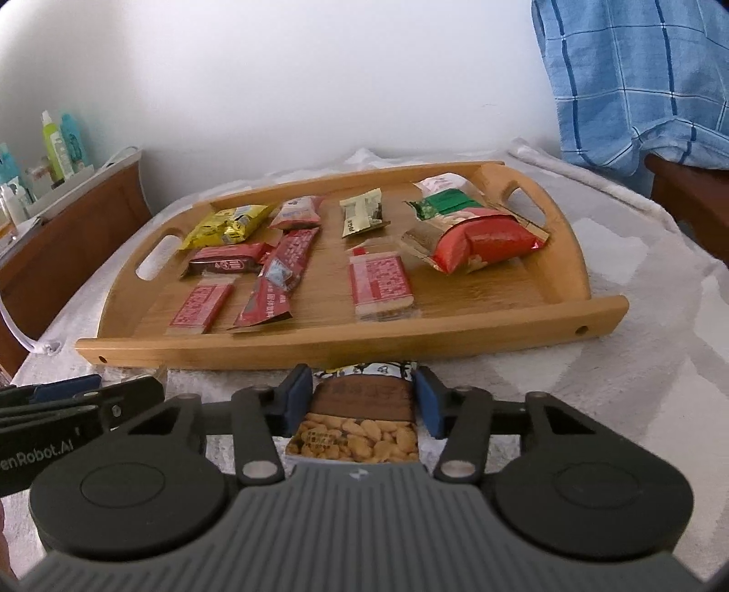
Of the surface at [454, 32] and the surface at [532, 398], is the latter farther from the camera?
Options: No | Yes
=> No
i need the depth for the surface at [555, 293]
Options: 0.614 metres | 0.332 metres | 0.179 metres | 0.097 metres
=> 0.179 metres
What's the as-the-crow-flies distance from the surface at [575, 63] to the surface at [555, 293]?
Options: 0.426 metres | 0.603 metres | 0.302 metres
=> 0.426 metres
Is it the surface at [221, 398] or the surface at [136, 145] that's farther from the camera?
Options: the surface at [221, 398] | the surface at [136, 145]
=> the surface at [136, 145]
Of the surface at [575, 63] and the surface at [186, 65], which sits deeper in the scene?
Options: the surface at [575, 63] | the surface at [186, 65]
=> the surface at [186, 65]
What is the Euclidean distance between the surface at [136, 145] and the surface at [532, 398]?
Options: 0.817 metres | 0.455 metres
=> 0.817 metres
